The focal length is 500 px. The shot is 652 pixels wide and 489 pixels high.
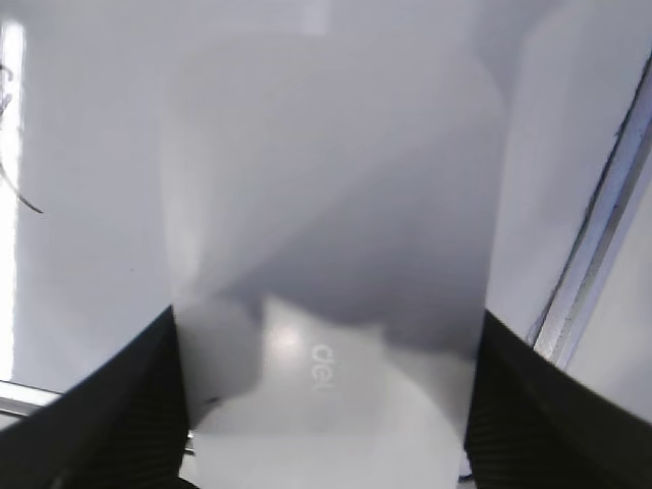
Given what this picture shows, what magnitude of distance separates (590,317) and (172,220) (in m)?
0.209

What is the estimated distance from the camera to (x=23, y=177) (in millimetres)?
233

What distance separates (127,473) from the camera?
3.02 inches

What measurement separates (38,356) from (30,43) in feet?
0.503

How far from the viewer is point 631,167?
0.221 m

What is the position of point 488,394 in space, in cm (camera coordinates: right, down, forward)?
(3.0, 3.1, 9.3)

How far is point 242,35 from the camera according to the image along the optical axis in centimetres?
21.0

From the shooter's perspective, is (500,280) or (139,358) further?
(500,280)

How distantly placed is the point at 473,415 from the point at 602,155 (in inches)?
6.43

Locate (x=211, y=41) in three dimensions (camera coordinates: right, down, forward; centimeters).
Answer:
(-4.9, -7.8, 21.2)

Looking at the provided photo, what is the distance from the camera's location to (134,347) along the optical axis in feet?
0.310

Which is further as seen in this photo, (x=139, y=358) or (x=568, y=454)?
(x=139, y=358)

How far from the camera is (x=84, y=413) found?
0.074m

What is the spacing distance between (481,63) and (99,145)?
0.561 feet

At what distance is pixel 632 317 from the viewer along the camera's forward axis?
249 millimetres

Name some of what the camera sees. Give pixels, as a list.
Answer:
- eraser (326, 204)

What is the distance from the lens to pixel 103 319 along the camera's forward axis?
0.828ft

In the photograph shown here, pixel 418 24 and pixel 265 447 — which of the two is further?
pixel 418 24
